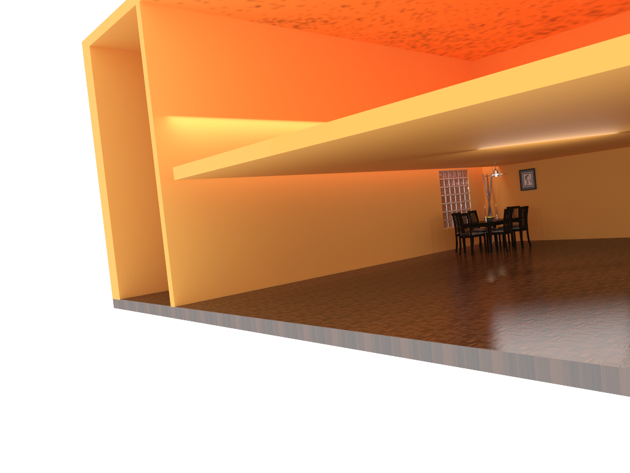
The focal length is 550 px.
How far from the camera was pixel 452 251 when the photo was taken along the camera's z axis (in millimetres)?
11352

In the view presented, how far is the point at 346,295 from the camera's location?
7010 mm

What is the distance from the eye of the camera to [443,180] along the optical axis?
11729 millimetres

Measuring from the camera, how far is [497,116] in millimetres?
4450

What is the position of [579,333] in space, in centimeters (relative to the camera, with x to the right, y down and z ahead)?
(196, 72, 404)

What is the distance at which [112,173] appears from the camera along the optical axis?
911 centimetres

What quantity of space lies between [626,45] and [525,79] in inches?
23.2

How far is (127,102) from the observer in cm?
932

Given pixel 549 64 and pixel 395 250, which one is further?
pixel 395 250

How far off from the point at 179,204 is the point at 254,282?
5.60 feet

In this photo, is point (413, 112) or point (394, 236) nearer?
point (413, 112)

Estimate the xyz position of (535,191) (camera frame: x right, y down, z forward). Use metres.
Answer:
(4.76, -0.98, 11.79)

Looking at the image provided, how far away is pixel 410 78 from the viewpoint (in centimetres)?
1112

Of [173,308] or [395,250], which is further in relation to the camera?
[395,250]

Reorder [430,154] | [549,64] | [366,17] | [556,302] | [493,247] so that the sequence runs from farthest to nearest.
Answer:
1. [493,247]
2. [366,17]
3. [430,154]
4. [556,302]
5. [549,64]

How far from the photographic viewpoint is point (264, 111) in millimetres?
8700

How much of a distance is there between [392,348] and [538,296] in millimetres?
1968

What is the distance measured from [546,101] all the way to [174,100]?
17.4 feet

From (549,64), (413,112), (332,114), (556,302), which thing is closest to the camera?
(549,64)

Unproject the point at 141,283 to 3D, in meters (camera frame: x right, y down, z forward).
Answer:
(-2.98, 0.81, 9.36)

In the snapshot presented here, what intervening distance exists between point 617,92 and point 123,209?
7.59 meters

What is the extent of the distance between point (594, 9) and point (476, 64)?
3039 mm

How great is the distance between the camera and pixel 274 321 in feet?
19.1
